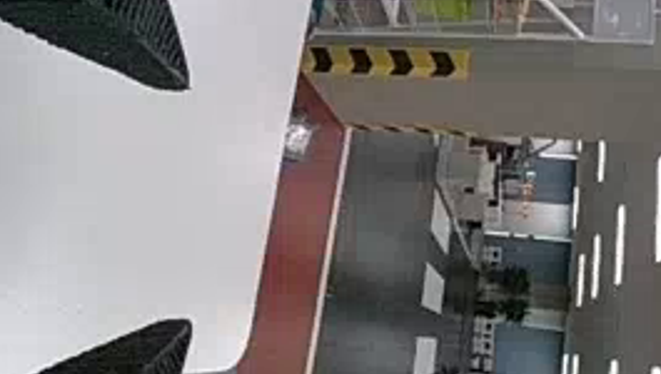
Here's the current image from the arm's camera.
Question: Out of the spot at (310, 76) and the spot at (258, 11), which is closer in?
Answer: spot at (258, 11)

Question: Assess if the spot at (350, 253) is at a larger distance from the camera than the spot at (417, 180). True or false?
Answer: false

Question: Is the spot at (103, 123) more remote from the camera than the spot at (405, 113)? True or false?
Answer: false

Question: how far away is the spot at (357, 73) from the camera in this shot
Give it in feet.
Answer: 8.5

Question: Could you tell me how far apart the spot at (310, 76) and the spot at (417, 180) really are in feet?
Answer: 10.7

